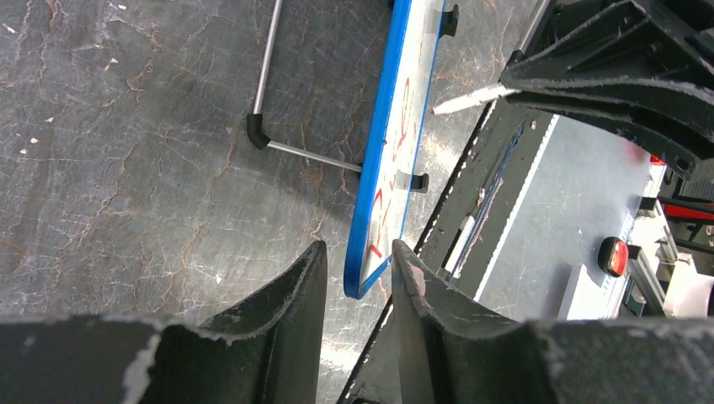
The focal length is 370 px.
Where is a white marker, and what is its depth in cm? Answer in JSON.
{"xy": [494, 92], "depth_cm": 24.7}
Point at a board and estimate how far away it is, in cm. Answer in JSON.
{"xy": [368, 263], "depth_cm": 14.2}
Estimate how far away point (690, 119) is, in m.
0.175
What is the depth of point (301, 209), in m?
0.291
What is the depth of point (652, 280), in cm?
77.1
